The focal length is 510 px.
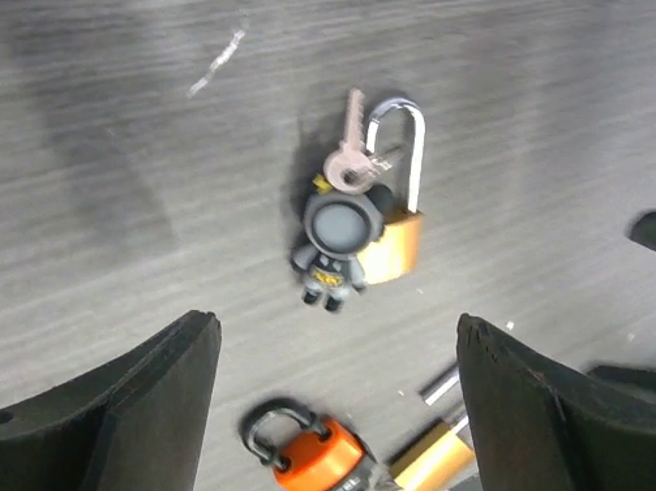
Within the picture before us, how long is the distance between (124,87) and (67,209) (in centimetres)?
3.9

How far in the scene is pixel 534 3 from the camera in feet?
0.607

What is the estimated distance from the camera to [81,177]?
14.7 centimetres

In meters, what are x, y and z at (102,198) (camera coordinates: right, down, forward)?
(-0.066, -0.014, 0.153)

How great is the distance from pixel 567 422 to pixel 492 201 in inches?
6.74

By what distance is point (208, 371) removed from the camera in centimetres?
13.8

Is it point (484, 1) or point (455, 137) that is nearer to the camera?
point (484, 1)

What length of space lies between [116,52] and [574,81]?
0.599ft

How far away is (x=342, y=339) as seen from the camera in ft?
0.793

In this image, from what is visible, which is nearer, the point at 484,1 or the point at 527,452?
the point at 527,452

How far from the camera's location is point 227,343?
20.8 cm

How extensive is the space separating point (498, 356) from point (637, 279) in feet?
1.039

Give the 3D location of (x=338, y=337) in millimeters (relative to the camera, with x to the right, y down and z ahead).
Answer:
(5, 44, 239)

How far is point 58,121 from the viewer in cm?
13.7

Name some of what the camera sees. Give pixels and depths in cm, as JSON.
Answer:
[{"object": "small brass padlock", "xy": [394, 242], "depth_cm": 20.0}, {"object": "grey figure keychain", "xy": [344, 231], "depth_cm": 17.9}, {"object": "larger brass padlock", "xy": [433, 457], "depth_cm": 33.3}, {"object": "orange padlock", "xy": [318, 455], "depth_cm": 25.6}]

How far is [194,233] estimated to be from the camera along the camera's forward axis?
0.571 ft

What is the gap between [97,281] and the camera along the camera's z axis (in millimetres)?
167

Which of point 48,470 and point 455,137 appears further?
point 455,137
